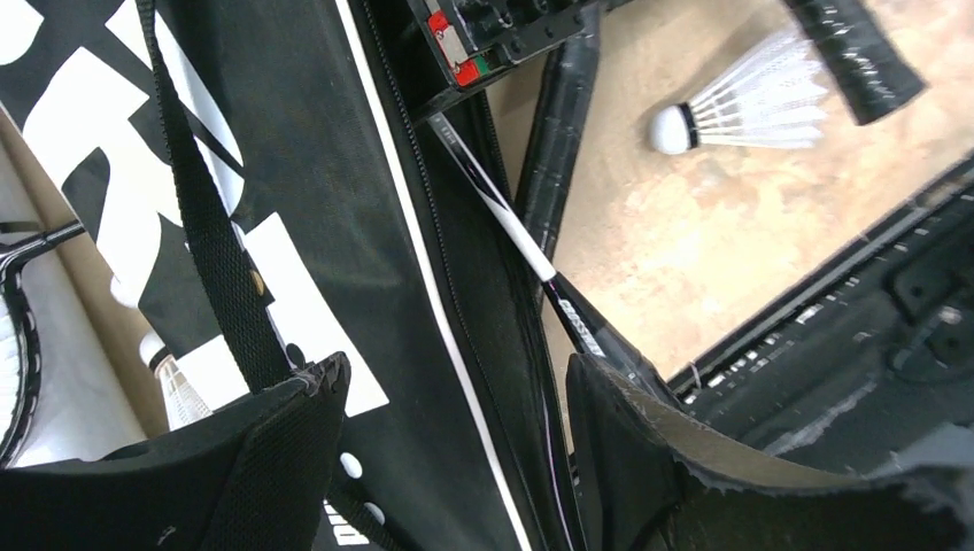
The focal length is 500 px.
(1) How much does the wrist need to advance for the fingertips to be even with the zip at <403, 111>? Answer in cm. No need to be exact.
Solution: Around 5 centimetres
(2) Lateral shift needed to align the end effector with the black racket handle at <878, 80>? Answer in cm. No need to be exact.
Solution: Right: 19 centimetres
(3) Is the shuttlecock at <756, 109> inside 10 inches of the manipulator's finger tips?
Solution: Yes
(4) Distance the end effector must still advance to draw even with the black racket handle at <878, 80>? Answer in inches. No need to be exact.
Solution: Around 6 inches
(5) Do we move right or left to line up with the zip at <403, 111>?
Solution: Left
